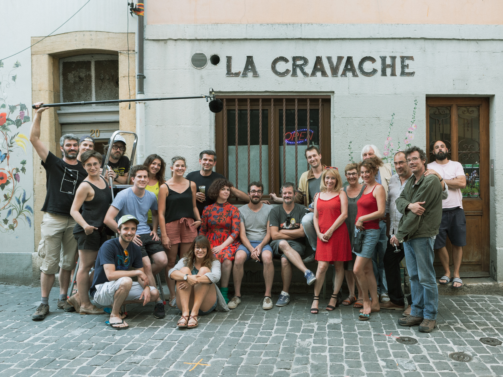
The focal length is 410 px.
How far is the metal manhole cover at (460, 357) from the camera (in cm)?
360.4
